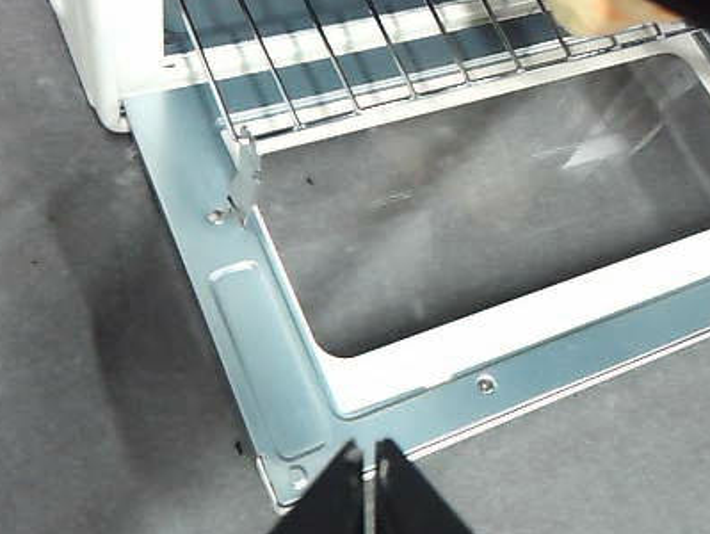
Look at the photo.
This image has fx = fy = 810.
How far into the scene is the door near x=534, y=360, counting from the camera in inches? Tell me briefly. Approximately 11.8 inches.
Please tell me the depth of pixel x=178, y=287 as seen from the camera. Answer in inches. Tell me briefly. Looks like 12.8 inches.
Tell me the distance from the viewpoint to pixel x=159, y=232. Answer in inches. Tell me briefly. It's roughly 13.2 inches from the lens.
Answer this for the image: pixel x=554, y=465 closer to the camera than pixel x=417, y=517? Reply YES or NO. NO
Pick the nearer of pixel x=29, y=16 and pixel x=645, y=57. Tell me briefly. Pixel x=29, y=16, it seems.
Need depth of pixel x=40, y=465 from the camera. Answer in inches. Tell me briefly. That's 11.3 inches.
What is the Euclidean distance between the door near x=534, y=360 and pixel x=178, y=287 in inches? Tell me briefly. Close to 5.6 inches.
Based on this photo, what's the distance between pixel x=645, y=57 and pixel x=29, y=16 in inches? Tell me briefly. I get 12.2 inches.
